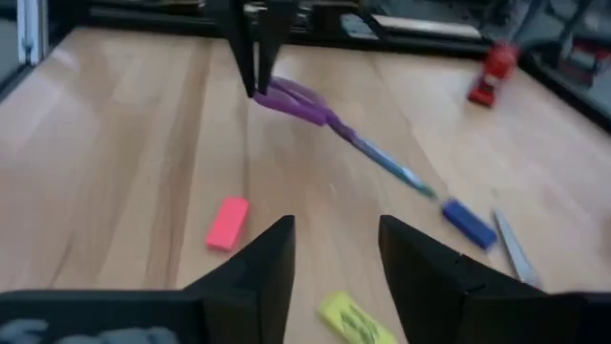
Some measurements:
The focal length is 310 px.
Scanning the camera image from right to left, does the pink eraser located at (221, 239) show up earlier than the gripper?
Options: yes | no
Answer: no
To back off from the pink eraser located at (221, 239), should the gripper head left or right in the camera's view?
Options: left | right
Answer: right
